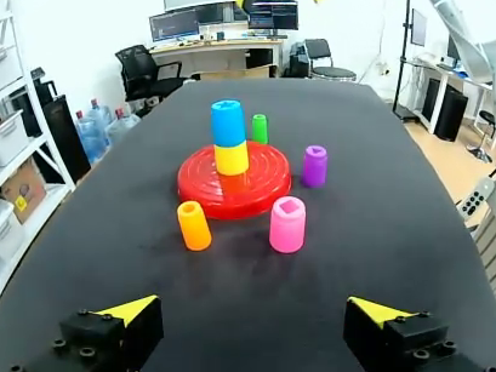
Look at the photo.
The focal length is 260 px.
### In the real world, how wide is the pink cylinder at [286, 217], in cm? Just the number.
3.6

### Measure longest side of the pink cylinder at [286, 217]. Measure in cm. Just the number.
6.3

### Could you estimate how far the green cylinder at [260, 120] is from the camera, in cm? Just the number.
43.7

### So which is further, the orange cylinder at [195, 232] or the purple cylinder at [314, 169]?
purple cylinder

